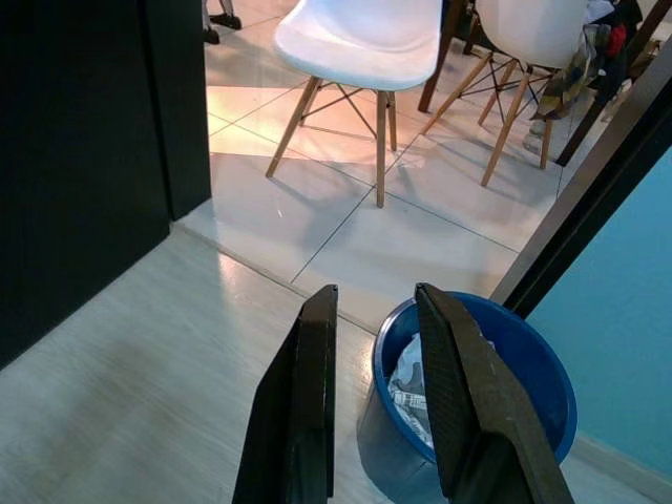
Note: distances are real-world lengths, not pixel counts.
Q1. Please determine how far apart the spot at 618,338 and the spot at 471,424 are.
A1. Around 0.669 meters, point to point.

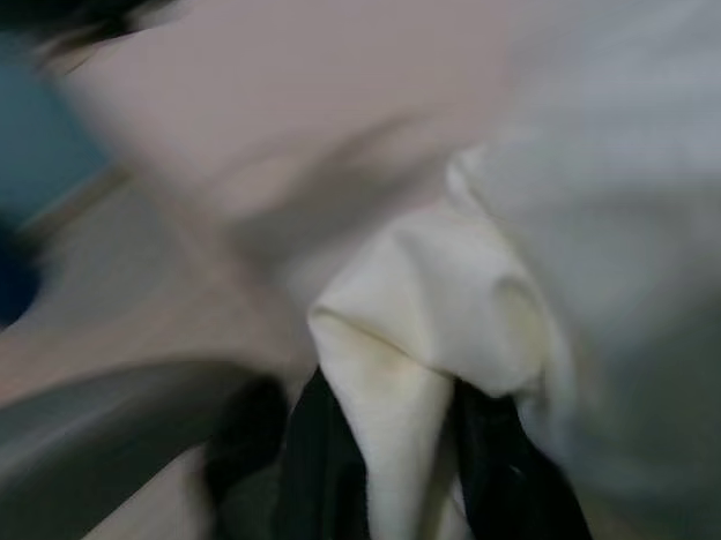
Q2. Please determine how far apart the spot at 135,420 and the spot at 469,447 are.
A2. Around 0.315 meters, point to point.

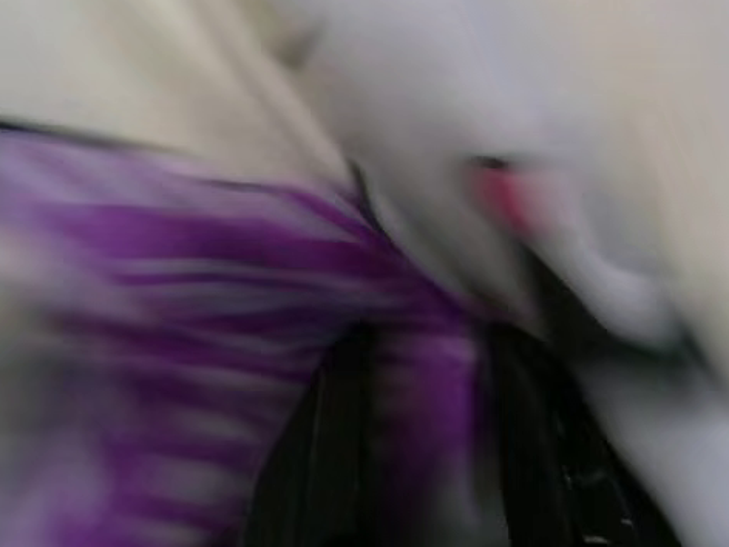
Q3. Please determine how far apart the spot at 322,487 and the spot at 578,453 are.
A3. Around 0.031 meters, point to point.

